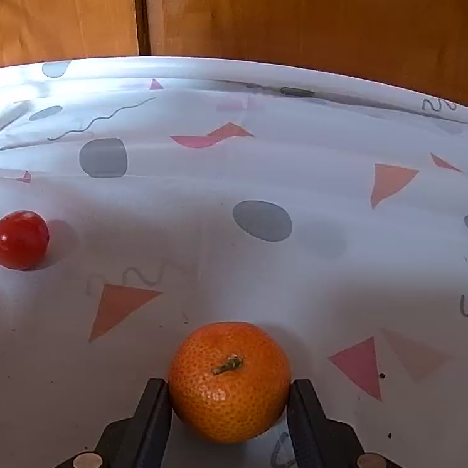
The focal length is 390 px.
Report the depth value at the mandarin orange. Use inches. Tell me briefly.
Around 4.2 inches.

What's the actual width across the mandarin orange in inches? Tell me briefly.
The mandarin orange: about 1.5 inches.

